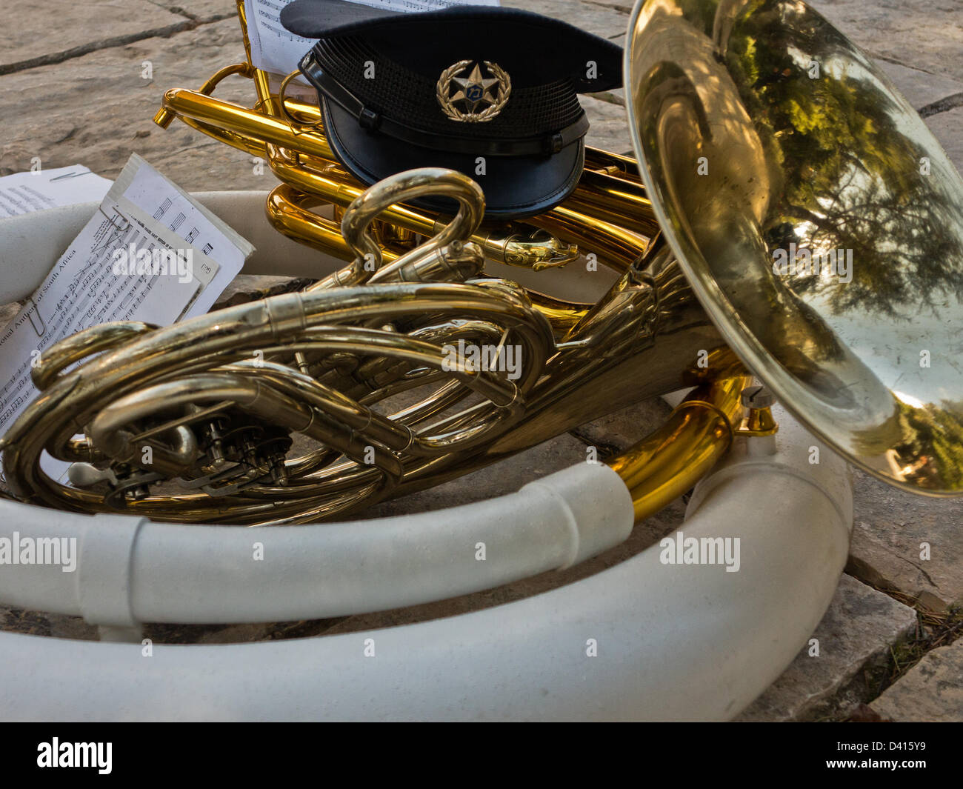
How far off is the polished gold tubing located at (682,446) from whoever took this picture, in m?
approx. 1.10 meters
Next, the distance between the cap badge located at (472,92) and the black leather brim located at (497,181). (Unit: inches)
approx. 3 inches
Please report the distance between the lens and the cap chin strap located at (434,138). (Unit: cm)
approx. 115 centimeters
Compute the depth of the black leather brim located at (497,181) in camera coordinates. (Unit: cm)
approx. 116 centimeters
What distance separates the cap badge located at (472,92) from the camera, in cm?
approx. 112 centimeters
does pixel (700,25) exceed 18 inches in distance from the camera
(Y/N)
Y
